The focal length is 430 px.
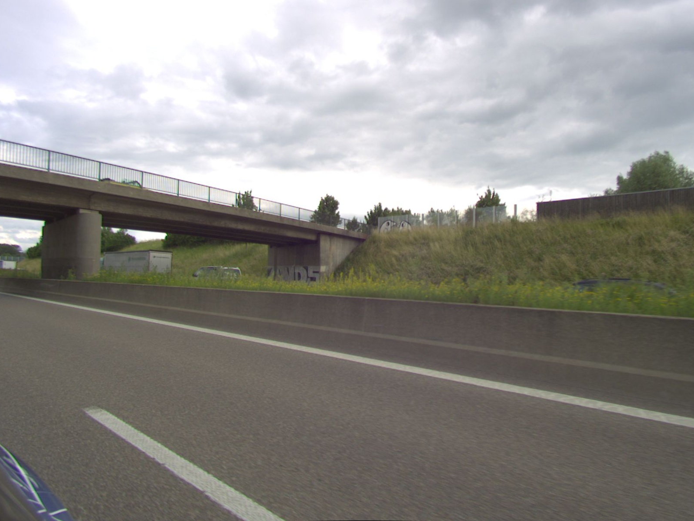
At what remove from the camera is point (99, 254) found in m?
25.5

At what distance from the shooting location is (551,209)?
119 ft

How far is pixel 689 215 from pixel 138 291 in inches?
1294

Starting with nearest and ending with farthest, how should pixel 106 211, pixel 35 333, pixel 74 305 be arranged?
pixel 35 333 → pixel 74 305 → pixel 106 211

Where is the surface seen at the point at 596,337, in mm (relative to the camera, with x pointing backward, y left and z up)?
(-5236, -3095, -931)

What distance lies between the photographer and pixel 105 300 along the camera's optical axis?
1678 centimetres

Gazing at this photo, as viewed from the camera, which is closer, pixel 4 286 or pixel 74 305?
pixel 74 305

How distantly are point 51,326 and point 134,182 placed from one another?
679 inches

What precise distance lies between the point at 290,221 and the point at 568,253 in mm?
22458

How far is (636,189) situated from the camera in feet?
110

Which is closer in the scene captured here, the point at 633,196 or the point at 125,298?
the point at 125,298

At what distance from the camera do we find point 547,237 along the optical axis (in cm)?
3324

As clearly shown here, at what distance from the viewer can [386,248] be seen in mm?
43349

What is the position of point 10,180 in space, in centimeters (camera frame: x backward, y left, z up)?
(-2173, 1629, 378)

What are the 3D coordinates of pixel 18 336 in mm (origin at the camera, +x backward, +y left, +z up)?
(-9745, 7120, -1613)

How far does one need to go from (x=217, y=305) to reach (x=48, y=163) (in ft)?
57.8

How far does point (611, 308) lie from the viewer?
5592 mm

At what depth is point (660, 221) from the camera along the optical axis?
94.1 feet

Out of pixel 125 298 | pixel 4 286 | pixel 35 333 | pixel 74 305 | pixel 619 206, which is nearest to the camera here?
pixel 35 333

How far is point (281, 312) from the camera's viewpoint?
951 centimetres

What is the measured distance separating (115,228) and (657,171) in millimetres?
41314

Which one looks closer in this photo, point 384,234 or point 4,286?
point 4,286

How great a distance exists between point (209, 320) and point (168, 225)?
76.2 ft
